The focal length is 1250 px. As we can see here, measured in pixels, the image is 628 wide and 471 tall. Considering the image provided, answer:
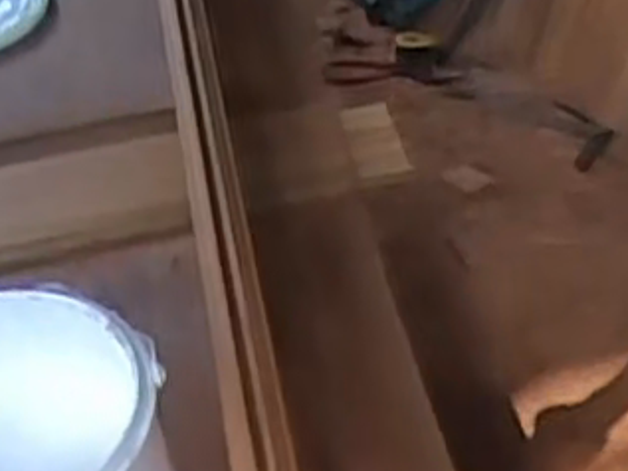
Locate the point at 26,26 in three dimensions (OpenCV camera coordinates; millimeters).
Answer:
(-272, -197, 1222)

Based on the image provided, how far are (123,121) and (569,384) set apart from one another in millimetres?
810

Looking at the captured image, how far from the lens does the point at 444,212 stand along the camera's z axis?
192.4cm

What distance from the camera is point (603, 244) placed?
1.893 meters

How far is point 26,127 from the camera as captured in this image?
112.6cm

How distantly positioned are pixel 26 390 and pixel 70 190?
1.230 feet

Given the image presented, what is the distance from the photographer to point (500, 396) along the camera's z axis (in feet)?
5.450

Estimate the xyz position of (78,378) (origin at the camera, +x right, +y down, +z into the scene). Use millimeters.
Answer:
(-130, 80, 697)

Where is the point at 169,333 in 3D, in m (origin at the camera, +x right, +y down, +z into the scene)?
(-0.112, 0.077, 0.979)

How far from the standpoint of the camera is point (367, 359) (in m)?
0.927

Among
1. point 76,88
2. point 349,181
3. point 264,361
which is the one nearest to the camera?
point 264,361

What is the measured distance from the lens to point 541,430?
162.6 cm

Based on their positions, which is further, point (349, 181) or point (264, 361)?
point (349, 181)

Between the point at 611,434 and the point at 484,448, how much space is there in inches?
6.67

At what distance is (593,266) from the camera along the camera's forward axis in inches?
73.46

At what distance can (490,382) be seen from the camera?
5.683ft

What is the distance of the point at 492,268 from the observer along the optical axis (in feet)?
6.063

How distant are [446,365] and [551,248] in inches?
11.20

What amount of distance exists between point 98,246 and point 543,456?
79.6 cm

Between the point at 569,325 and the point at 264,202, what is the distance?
88.7 cm

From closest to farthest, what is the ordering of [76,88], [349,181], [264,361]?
[264,361]
[349,181]
[76,88]

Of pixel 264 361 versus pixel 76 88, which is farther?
pixel 76 88

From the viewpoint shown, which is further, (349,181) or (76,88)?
(76,88)
